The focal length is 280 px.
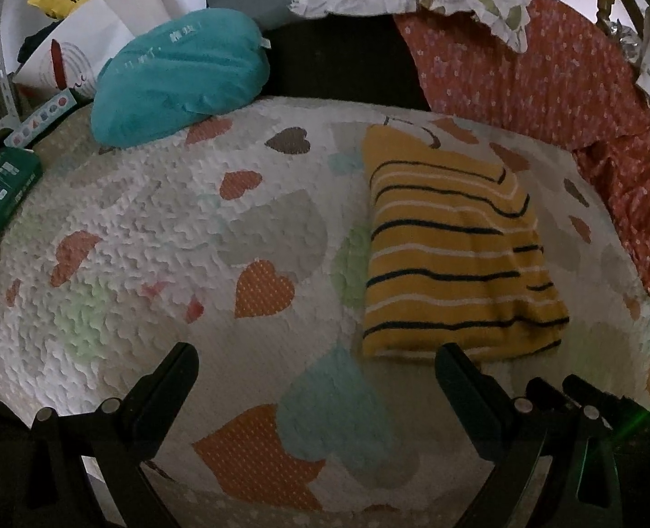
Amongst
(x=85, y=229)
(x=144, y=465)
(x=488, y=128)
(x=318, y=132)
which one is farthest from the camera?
(x=488, y=128)

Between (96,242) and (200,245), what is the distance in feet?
0.538

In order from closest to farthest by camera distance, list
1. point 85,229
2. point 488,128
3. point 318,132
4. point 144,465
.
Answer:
point 144,465, point 85,229, point 318,132, point 488,128

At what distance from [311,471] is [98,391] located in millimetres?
201

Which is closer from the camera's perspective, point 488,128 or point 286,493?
point 286,493

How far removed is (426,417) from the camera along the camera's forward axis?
0.185m

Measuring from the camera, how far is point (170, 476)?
146 millimetres

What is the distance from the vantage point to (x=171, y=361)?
0.279 ft

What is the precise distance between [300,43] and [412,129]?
11.87 inches

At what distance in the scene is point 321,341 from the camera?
0.733 ft

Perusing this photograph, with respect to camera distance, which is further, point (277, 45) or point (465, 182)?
point (277, 45)

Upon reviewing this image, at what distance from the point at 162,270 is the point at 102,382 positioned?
13.4 cm

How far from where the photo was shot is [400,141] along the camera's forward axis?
315 millimetres

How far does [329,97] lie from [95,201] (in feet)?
1.647

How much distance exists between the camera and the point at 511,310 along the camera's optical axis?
0.199 meters

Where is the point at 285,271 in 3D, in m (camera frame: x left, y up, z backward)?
(0.038, -0.007, -0.266)

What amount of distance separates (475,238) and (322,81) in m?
0.487

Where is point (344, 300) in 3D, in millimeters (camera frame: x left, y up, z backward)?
(-18, -32, -247)

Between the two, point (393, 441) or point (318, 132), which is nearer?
point (393, 441)

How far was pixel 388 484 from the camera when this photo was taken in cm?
15.5

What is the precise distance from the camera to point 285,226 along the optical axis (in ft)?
0.991

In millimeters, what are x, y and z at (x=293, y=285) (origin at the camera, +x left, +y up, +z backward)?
(29, -20, -257)

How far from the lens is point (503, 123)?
499 millimetres
